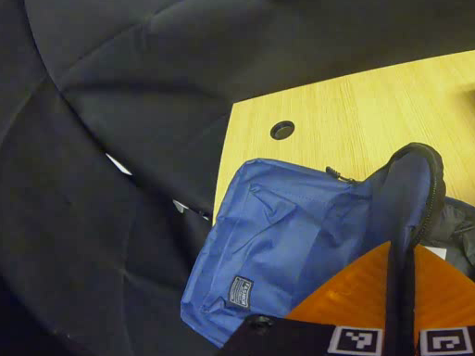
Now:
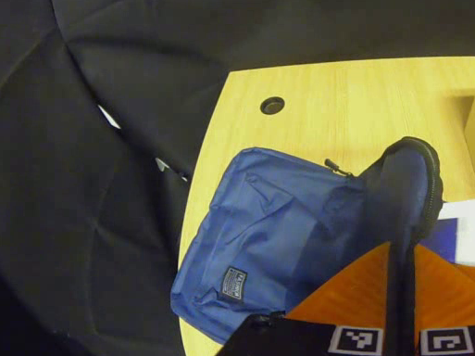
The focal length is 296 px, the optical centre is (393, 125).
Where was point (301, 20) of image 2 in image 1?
[296, 39]
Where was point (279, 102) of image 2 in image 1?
[288, 126]
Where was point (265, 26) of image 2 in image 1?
[260, 49]
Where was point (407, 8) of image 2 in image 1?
[401, 11]
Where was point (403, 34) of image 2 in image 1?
[401, 38]
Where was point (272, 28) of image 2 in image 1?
[268, 50]
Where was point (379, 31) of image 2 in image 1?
[376, 38]
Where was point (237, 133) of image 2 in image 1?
hidden
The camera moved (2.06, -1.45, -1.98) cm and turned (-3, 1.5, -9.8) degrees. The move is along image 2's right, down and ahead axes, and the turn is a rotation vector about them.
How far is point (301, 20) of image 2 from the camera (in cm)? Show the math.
In image 1: (296, 39)
Lens distortion: too large to triangulate
Depth: about 59.3 cm
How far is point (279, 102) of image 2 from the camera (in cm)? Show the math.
In image 1: (288, 126)
Lens distortion: too large to triangulate
Depth: about 64.9 cm
